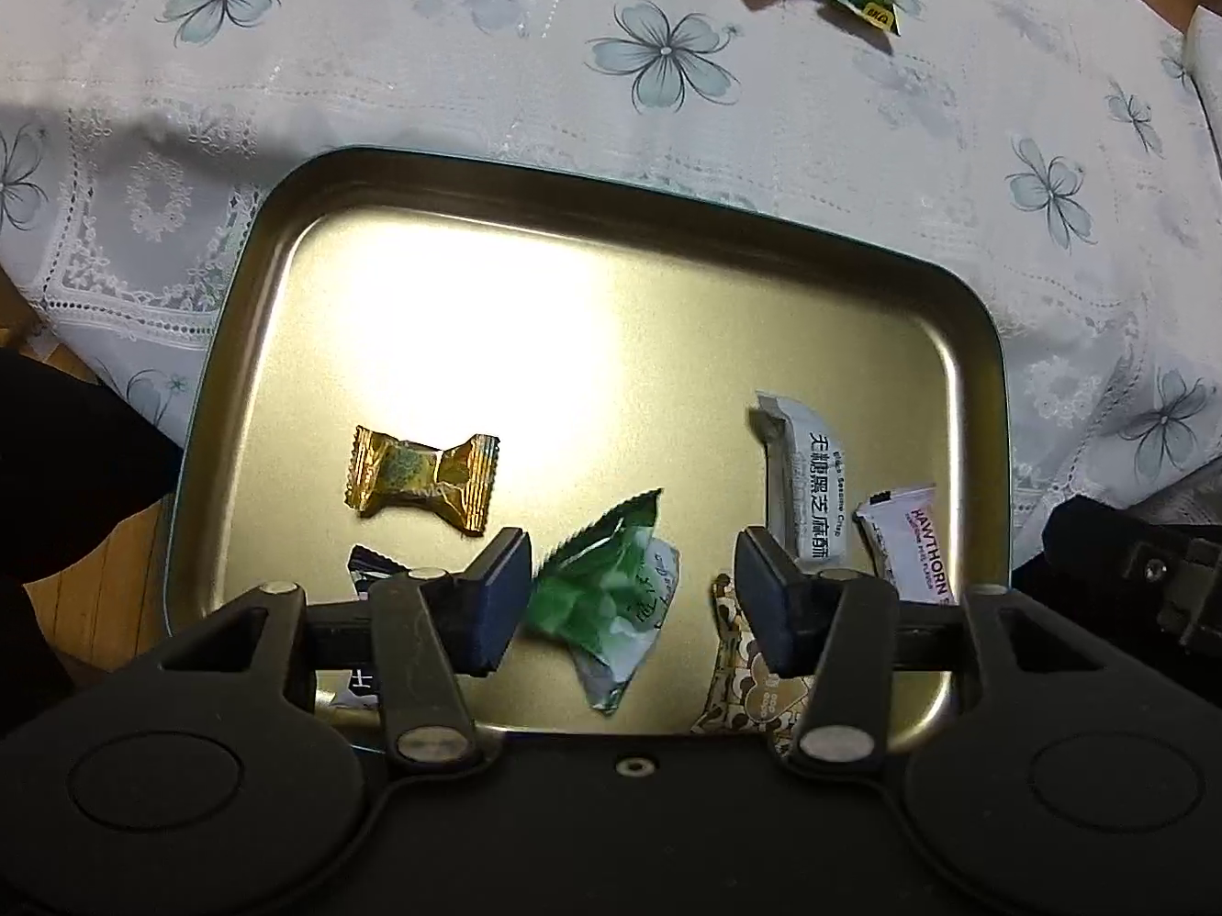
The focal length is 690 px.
**Question:** Hey, quick question: would the green snack packet seen at column 610, row 603 be narrow enough for the gripper if the fingers open to 100 millimetres? (yes/no)
**Answer:** Yes.

**Question:** To get the white packet seen at column 807, row 484 onto the gold tray seen at column 467, row 300, is the required image direction down or up?
**Answer:** Up.

**Question:** Which horizontal direction must the gold candy itself travel to be centred in the picture?
**Answer:** Right.

**Question:** Should the white packet seen at column 807, row 484 go left or right if it is to be horizontally centred in this photo?
**Answer:** Left.

**Question:** Compared with the gold tray seen at column 467, row 300, is the brown patterned packet seen at column 743, row 676 down or up in the picture?
**Answer:** Down.

**Question:** Compared with the brown patterned packet seen at column 743, row 676, is the gold tray seen at column 467, row 300 further right or left in the photo?
**Answer:** Left.

**Question:** vertically in the picture, does the brown patterned packet seen at column 743, row 676 go down or up to reach the gold candy?
**Answer:** Up.

**Question:** Horizontal direction for moving the green snack packet seen at column 610, row 603 to the gold candy? (left/right)
**Answer:** Left.

